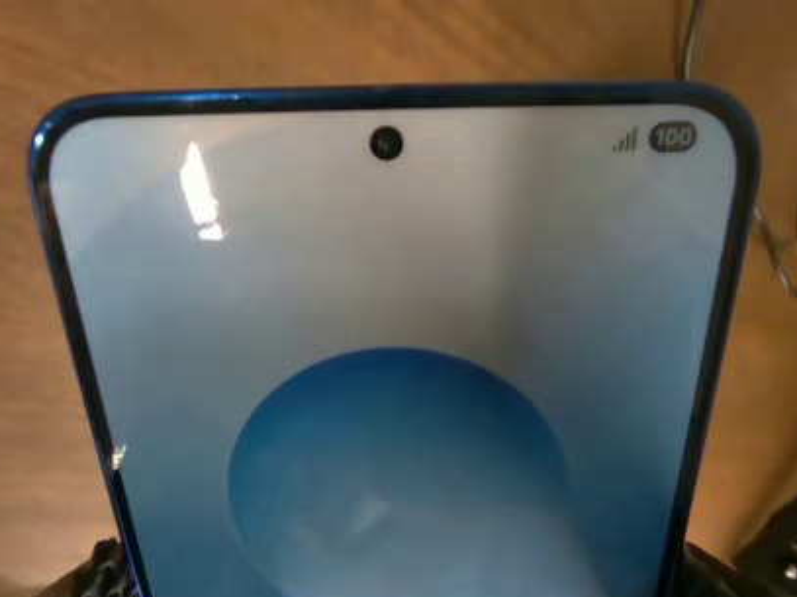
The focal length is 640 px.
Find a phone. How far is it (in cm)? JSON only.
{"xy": [396, 280], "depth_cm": 7.2}
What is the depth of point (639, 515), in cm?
8.4
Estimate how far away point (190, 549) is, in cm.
8.8
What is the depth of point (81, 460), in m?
0.28
